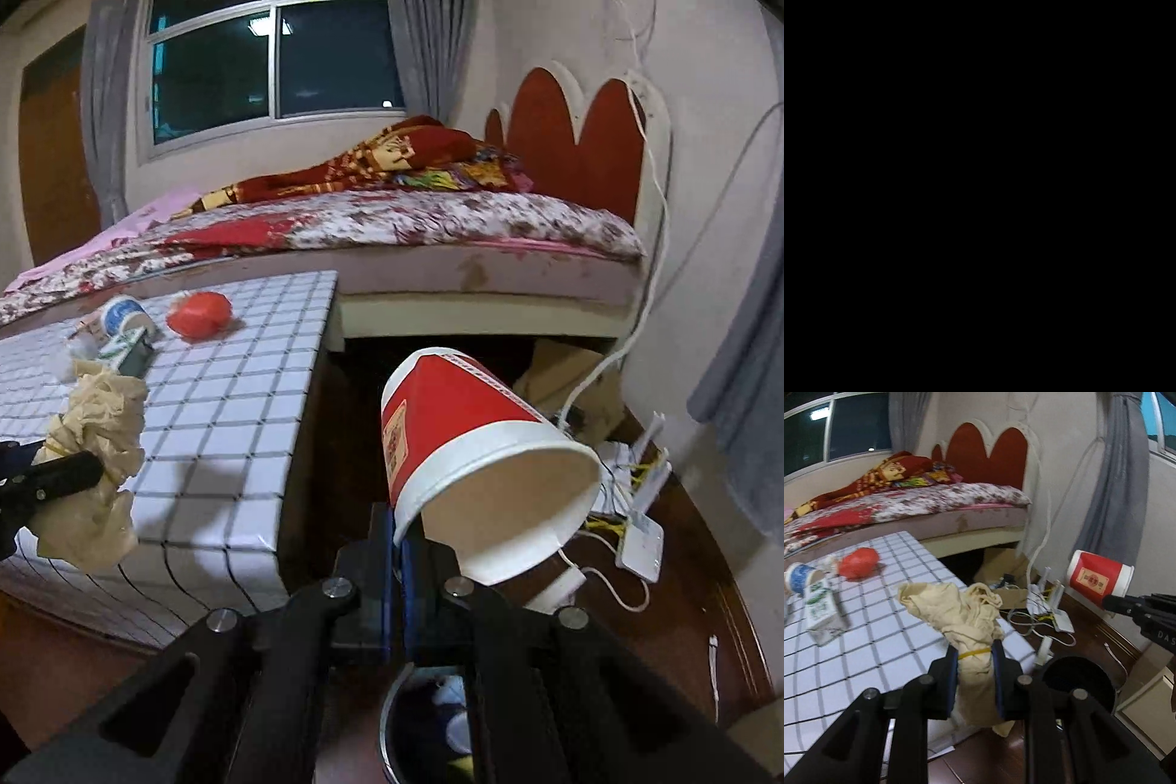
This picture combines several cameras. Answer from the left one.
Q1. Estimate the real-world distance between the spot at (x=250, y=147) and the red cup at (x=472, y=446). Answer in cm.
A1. 225.6 centimetres

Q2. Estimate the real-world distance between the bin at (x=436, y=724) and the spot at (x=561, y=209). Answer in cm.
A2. 95.7 centimetres

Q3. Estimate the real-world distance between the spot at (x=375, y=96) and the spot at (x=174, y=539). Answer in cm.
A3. 226.1 centimetres

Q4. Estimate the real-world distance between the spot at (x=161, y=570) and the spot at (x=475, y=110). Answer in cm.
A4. 227.0 centimetres

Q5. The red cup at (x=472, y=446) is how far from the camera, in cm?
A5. 9.5 centimetres

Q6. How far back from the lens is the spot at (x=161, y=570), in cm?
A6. 18.5 centimetres

